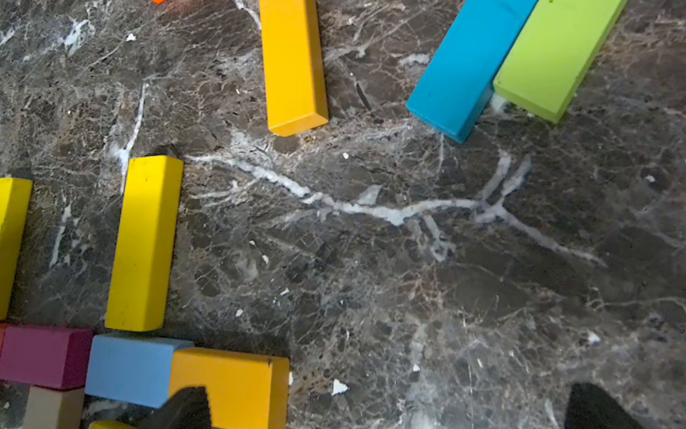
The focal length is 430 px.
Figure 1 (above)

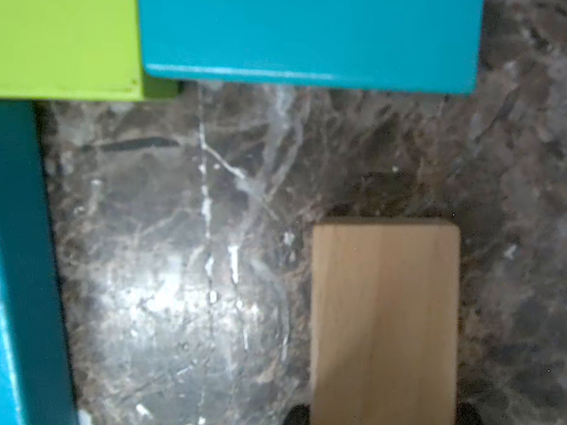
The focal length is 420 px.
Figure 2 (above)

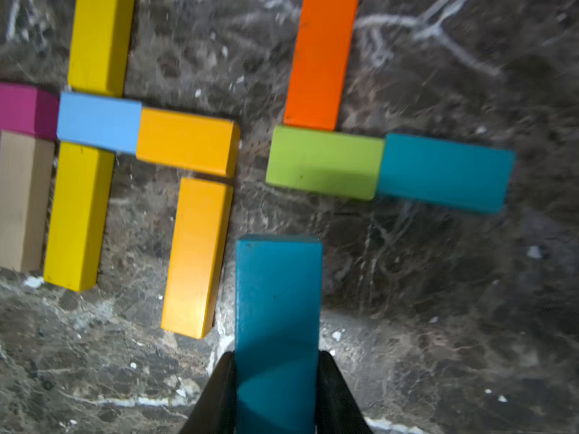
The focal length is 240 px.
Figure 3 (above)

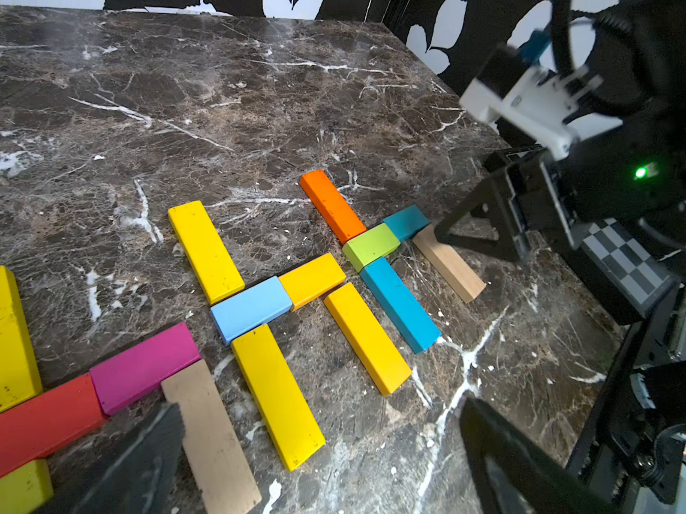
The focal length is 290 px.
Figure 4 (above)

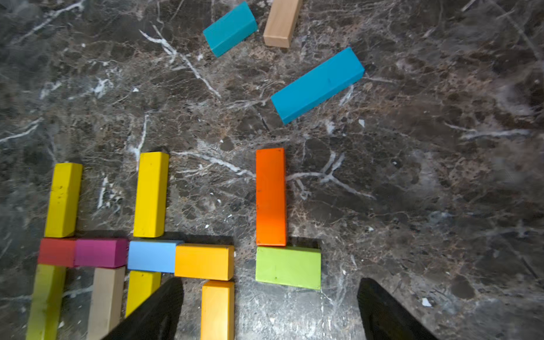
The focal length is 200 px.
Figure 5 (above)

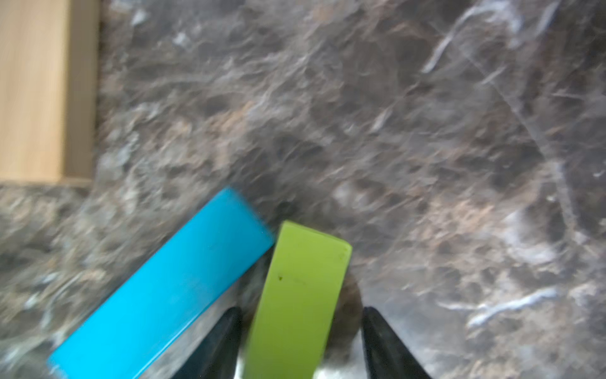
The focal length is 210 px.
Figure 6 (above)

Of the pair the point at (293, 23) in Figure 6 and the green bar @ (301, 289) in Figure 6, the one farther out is the point at (293, 23) in Figure 6.
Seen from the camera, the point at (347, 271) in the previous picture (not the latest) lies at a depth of 18 cm.
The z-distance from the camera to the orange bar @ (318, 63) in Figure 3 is 14 cm.
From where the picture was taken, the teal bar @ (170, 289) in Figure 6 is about 8 cm away.
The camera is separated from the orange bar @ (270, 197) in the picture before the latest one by 19 cm.
